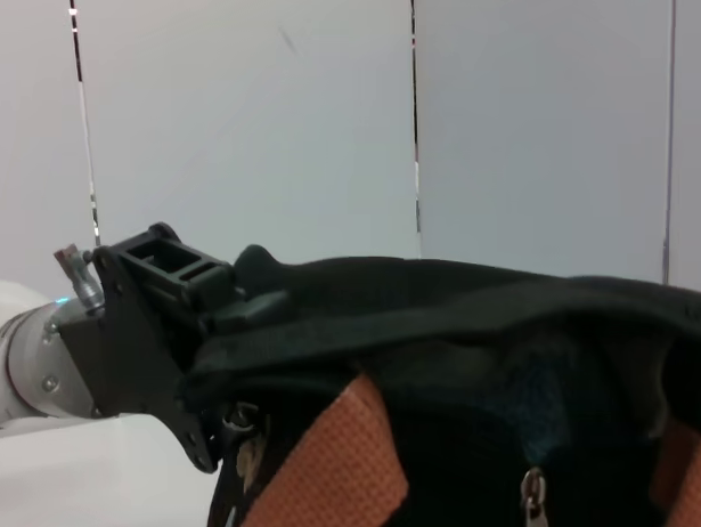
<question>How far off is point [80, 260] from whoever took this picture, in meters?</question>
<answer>Maybe 0.282 meters.</answer>
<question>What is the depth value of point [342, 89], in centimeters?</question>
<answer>Maybe 85.5 centimeters.</answer>
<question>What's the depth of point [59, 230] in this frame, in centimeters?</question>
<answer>Point [59, 230] sits about 76.1 centimeters away.</answer>
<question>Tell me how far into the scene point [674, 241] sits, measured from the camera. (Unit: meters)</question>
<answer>I'd estimate 0.559 meters.</answer>
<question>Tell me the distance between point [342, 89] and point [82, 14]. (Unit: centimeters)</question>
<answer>My estimate is 30.0 centimeters.</answer>
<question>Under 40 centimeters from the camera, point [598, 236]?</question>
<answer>no</answer>
